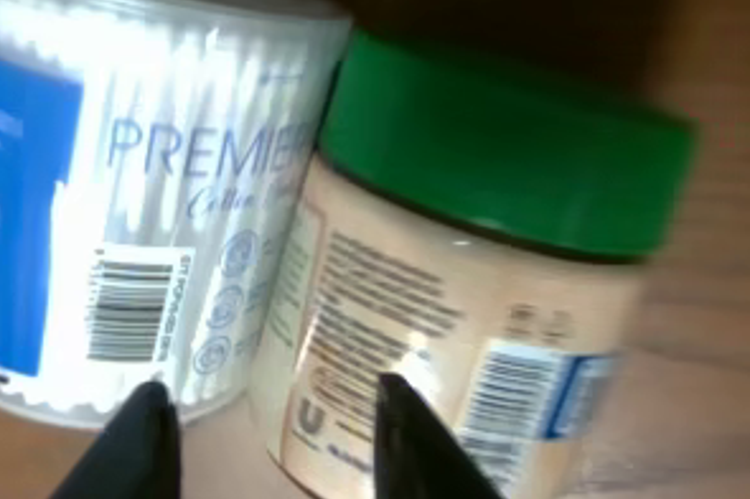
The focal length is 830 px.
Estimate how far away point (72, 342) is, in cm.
14.8
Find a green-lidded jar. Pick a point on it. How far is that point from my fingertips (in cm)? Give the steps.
Where the fingertips would meet: at (257, 452), depth ≈ 9.5 cm
Green-lidded jar: at (497, 179), depth ≈ 13.0 cm
Forward = object depth − fingertip depth = 13.0 − 9.5 = 3.5 cm
Right of the fingertips ≈ 3.8 cm
Down from the fingertips ≈ -3.0 cm
Total distance = √(forward² + right² + down²) = √(3.5² + 3.8² + (-3.0)²) = 6.0 cm
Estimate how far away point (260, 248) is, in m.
0.16
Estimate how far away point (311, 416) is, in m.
0.15
